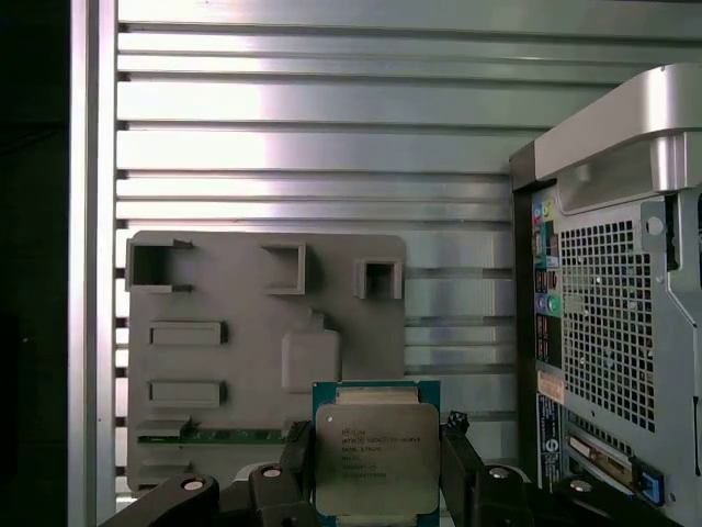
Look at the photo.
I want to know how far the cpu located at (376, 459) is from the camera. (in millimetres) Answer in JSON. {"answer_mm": 148}
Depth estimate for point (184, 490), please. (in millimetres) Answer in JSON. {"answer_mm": 101}
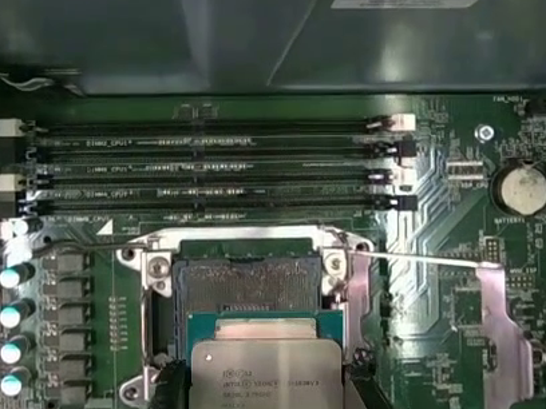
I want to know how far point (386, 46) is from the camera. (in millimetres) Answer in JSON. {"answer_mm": 149}
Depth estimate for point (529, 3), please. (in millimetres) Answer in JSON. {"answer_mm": 115}
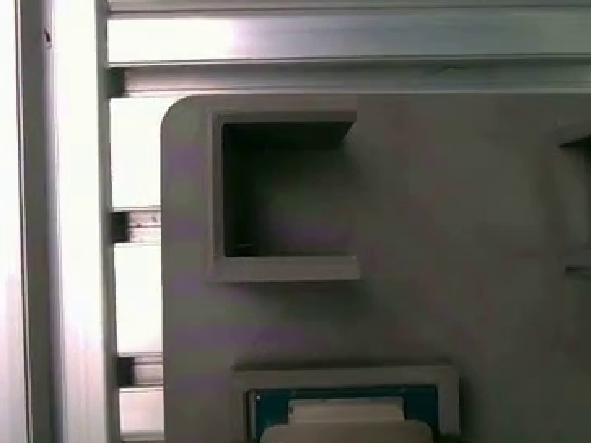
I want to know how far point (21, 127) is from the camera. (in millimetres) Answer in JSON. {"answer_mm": 178}
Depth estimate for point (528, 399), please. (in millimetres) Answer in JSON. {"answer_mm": 174}
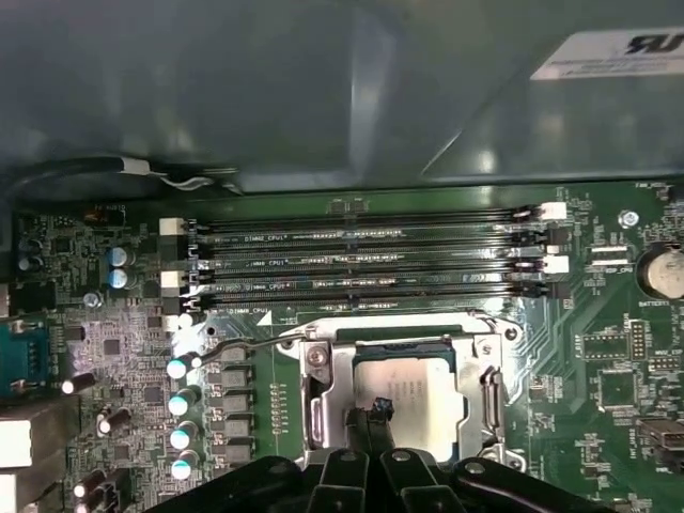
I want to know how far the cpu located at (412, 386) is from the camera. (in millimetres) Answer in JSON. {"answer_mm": 171}
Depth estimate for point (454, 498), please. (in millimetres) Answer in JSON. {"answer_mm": 88}
